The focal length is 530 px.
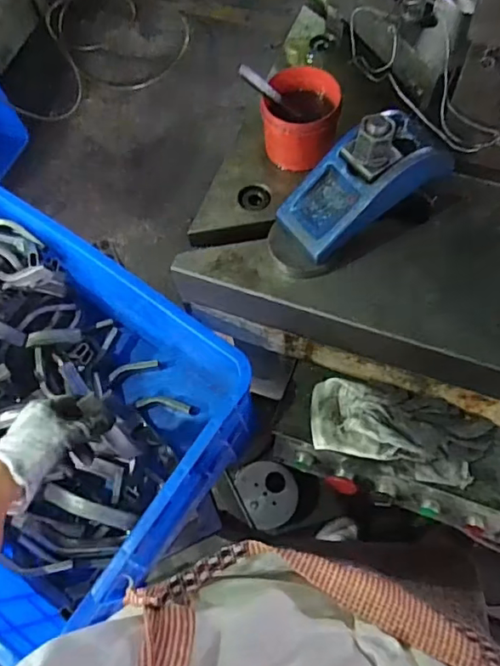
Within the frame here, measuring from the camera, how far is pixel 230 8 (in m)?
2.001

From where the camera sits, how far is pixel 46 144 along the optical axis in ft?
5.830

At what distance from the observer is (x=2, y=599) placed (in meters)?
0.546

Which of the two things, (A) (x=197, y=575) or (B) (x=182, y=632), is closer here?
(B) (x=182, y=632)

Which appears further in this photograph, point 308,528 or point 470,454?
point 308,528

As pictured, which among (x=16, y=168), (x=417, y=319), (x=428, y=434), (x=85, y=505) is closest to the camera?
(x=417, y=319)

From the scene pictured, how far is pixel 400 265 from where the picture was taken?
503 mm

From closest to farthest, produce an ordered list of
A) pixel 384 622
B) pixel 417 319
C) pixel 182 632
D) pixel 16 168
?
pixel 182 632 < pixel 384 622 < pixel 417 319 < pixel 16 168

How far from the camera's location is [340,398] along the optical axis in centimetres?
60.4

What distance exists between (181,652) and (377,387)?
0.409 m

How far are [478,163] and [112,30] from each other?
1755 millimetres

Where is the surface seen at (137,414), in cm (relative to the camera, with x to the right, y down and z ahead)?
(-15.3, 11.0, 72.3)

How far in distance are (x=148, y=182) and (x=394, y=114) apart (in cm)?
132.5

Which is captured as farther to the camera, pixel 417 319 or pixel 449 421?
pixel 449 421

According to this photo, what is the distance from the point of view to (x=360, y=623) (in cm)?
25.7

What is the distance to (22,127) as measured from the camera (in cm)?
174.9

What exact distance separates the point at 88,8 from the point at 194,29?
416 mm

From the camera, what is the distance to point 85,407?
1.705 ft

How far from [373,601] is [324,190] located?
355 mm

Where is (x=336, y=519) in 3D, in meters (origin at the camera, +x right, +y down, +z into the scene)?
(0.202, 0.436, 1.247)

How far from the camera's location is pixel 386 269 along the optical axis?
0.507m

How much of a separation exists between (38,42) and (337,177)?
1894 mm

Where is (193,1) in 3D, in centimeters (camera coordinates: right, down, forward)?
(-21.9, -128.8, 207.1)
